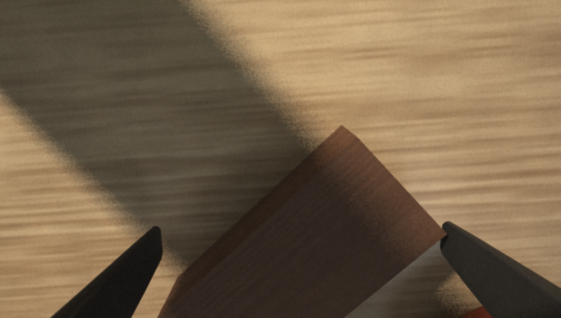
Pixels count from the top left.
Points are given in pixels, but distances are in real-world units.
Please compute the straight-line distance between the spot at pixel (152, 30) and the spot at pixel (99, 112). My estimate is 0.04 m.
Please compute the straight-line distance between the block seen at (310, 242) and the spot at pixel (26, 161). My estimate is 0.12 m.
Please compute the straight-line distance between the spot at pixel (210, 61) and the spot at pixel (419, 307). My estimate is 0.15 m.
